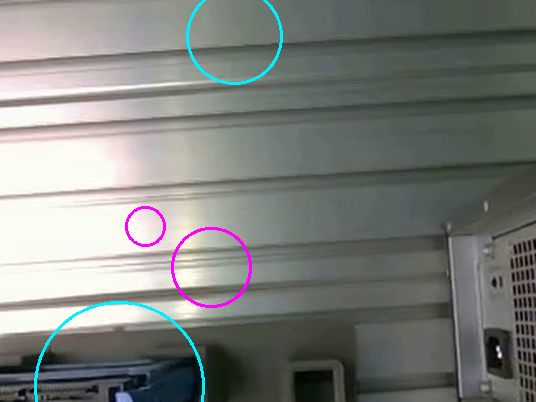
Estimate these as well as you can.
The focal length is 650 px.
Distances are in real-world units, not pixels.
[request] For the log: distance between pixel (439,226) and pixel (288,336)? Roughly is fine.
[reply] 108 mm
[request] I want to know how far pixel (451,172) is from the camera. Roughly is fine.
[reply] 378 mm
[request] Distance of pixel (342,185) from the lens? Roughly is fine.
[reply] 380 mm
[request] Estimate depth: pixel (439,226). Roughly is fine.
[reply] 373 mm
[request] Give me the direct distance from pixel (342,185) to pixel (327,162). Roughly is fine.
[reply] 16 mm
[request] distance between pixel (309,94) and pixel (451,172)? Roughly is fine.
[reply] 94 mm
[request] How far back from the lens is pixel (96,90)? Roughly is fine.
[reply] 396 mm
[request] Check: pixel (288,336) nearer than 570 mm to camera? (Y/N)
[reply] Y
